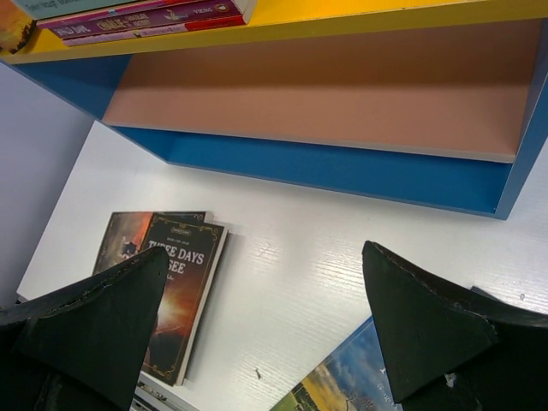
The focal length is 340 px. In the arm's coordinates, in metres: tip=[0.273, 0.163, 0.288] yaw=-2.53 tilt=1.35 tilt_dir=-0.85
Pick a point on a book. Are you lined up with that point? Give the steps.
Book: pixel (348, 381)
Where the gripper would land if lowered straight down: (381, 319)
Offset right in the image ≈ -0.038 m
Offset up in the image ≈ -0.060 m
Image right, in the arm's axes = (cos(yaw), sin(yaw)) = (cos(-2.53), sin(-2.53)) = (-0.819, -0.574)
Image up, in the arm's axes = (-sin(yaw), cos(yaw)) = (0.574, -0.819)
Move = offset right × image right + offset up × image up = -0.038 × (-0.819, -0.574) + (-0.060) × (0.574, -0.819) = (-0.003, 0.071) m
Goal = tip + move = (0.273, 0.163) + (-0.003, 0.071) = (0.270, 0.234) m
Length of the move = √((-0.003)² + 0.071²) = 0.071 m
Lined up (within 0.02 m)? 0.071 ≥ 0.02, so no
